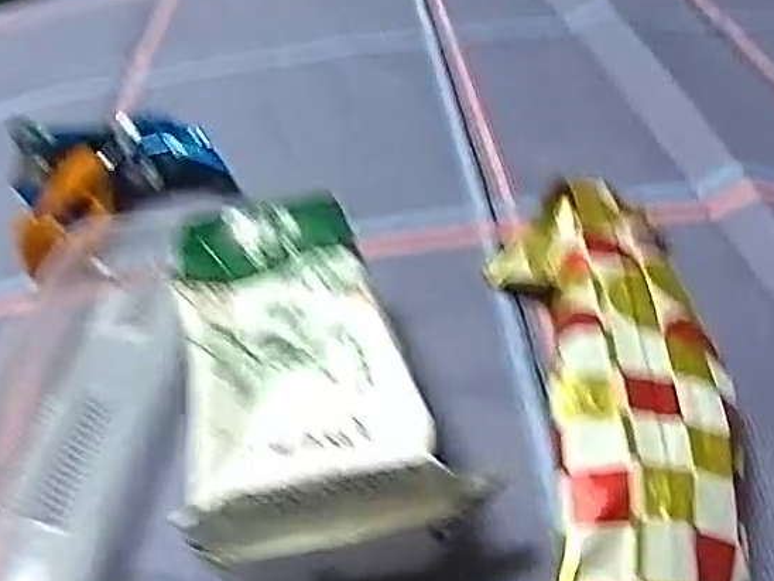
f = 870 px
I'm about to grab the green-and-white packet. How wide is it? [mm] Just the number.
55
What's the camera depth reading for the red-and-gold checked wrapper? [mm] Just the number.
164
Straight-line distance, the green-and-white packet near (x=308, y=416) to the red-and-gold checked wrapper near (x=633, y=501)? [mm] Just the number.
70
